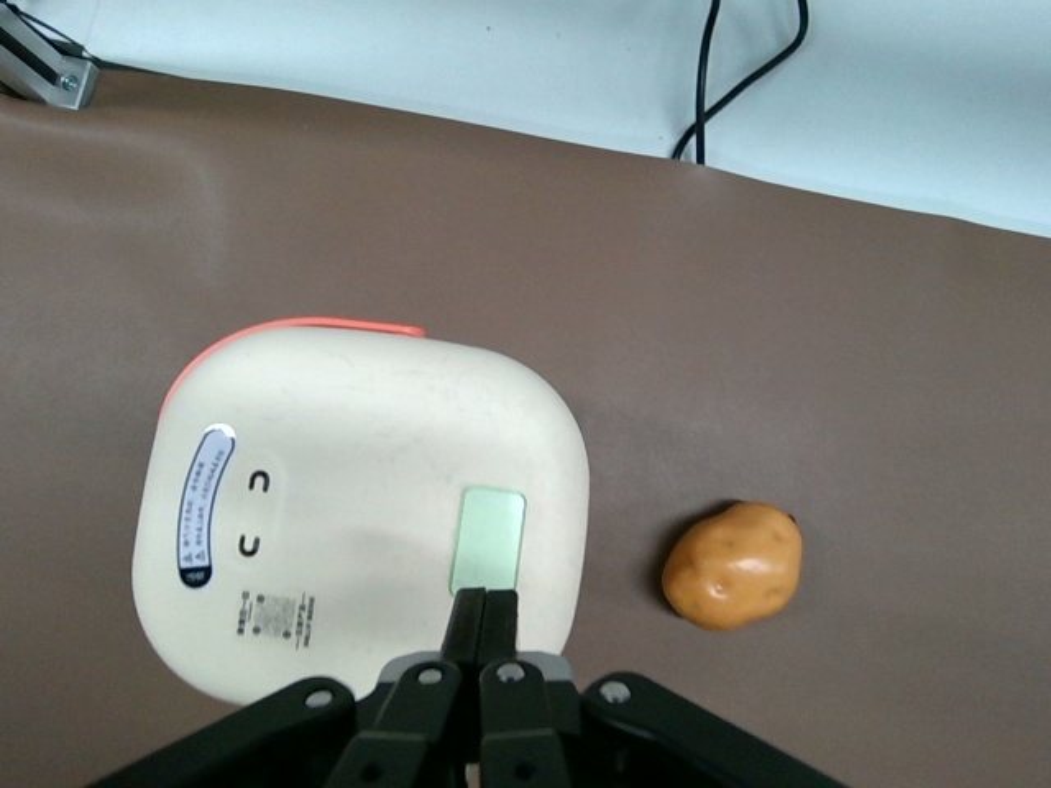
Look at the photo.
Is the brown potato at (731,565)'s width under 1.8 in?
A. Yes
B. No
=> B
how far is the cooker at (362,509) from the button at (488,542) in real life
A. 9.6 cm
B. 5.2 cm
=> B
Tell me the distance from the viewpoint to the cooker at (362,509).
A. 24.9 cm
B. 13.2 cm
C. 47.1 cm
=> A
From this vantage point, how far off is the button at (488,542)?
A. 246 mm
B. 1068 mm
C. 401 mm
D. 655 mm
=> A
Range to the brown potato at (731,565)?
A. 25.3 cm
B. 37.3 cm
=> B
